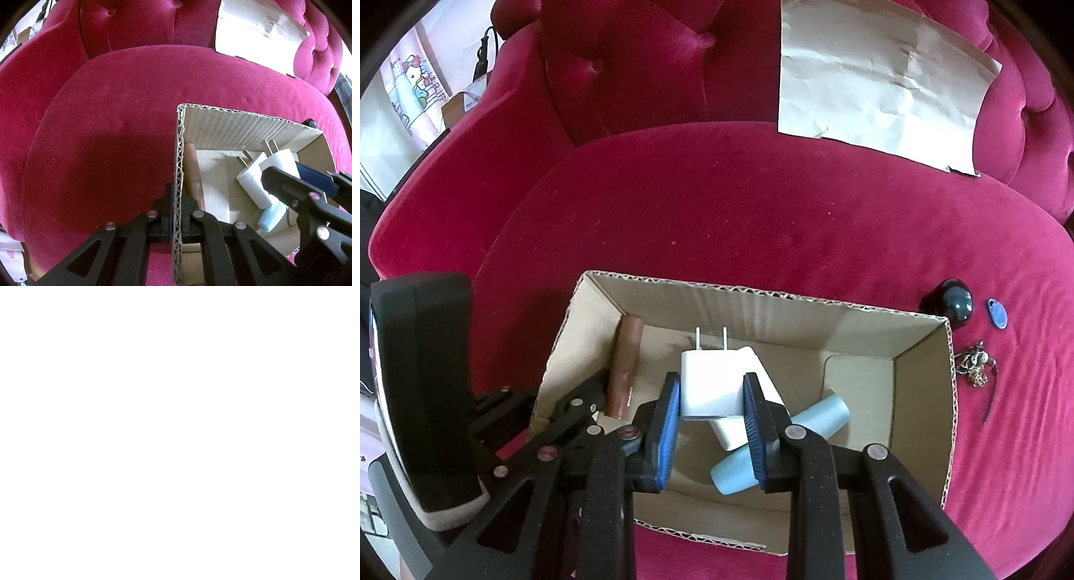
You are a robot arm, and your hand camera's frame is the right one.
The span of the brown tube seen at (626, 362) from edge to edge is 1.9 cm.
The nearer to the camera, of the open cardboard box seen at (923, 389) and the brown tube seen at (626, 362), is the open cardboard box.
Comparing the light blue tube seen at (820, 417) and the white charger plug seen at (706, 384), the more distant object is the light blue tube.
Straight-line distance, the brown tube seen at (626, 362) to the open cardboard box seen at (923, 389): 19.0 cm.
